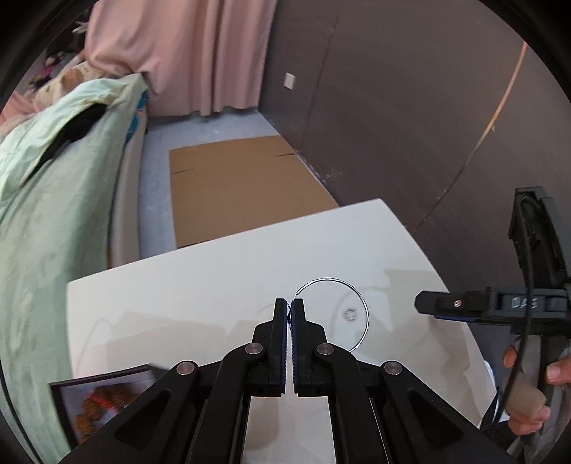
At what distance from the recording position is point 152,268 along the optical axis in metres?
0.192

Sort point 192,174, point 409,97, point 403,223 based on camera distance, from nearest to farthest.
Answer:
point 409,97 < point 403,223 < point 192,174

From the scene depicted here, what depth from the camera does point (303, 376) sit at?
64mm

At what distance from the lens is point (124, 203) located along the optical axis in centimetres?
47.1

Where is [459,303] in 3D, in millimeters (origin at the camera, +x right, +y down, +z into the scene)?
(124, 40, 119)

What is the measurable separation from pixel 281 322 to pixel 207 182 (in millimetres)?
946

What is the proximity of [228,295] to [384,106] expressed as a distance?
739 mm

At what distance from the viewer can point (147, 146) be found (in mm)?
1018

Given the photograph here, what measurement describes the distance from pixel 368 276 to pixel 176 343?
205mm

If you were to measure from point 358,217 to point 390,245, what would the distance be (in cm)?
5.6

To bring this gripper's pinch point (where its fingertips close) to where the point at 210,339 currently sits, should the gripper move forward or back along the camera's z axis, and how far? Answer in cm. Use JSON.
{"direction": "forward", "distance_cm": 3.8}

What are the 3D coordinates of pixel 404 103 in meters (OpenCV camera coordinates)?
(0.361, -0.445, 0.495)

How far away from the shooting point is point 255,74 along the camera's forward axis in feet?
3.684

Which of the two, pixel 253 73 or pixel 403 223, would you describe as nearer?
pixel 403 223

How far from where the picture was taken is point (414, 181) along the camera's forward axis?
575 mm

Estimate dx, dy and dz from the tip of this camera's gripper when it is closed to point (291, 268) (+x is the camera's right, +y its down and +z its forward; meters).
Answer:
(0.005, -0.015, 0.093)

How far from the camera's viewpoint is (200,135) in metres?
1.140

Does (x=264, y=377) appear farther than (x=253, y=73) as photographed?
No

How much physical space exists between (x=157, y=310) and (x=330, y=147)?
3.043 feet

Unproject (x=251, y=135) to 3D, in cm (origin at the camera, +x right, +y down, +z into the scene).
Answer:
(-21.9, -68.6, 120.4)

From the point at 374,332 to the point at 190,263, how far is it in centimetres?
19.7

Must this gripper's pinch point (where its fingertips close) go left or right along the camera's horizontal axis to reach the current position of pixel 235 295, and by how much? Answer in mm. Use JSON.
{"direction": "left", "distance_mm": 47}

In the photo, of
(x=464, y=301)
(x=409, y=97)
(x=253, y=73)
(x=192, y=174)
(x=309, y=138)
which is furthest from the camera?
(x=253, y=73)

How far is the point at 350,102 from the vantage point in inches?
27.05

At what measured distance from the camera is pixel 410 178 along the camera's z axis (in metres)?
0.588

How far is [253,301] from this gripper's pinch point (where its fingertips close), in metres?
0.074
